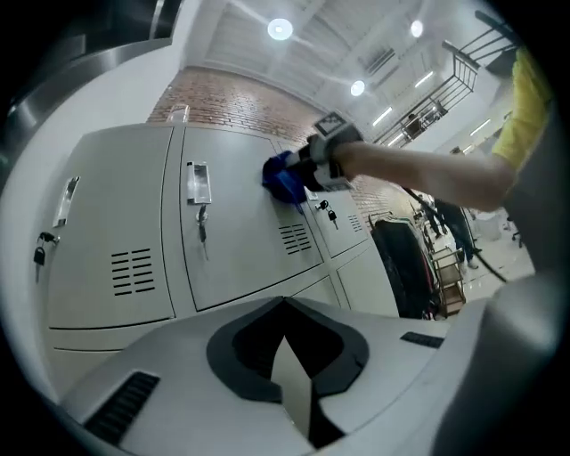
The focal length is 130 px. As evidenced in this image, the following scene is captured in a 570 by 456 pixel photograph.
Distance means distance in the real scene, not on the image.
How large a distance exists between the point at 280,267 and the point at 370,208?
193.2 cm

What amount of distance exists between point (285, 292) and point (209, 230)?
16.6cm

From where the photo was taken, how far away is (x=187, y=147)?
0.235m

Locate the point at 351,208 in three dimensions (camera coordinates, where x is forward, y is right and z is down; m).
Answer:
(0.479, 0.252, -0.074)

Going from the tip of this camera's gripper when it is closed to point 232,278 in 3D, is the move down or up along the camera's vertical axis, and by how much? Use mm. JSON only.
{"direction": "down", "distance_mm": 23}

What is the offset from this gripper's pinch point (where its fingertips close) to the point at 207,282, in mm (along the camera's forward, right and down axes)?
(59, -119, 25)

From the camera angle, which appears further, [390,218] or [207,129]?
[390,218]

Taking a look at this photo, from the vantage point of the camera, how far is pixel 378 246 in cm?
98.3

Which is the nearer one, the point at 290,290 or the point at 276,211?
the point at 290,290

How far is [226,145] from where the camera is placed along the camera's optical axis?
294mm

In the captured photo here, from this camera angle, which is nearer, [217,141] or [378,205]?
[217,141]

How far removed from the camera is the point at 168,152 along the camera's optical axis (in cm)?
20.7

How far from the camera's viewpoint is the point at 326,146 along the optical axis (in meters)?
0.230

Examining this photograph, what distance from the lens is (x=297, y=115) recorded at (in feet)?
6.185

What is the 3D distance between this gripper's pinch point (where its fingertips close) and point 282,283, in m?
0.126

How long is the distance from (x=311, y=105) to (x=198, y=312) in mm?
4570

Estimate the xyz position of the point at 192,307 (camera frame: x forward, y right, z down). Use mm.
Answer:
(145, -125, 108)

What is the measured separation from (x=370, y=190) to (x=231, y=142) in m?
2.463

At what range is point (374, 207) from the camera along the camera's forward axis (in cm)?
181.8

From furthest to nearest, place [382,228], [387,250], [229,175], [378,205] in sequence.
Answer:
[378,205] > [382,228] > [387,250] > [229,175]

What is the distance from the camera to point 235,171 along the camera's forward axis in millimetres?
276

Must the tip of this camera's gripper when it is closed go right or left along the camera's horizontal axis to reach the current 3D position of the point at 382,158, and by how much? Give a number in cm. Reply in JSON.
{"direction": "right", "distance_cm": 16.6}

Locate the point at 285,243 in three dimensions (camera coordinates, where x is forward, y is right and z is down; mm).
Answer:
(265, 1, 31)

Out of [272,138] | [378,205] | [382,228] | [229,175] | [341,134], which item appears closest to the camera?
[341,134]

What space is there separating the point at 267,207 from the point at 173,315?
24.7 centimetres

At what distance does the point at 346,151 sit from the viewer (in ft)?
0.745

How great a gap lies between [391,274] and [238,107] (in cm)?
215.1
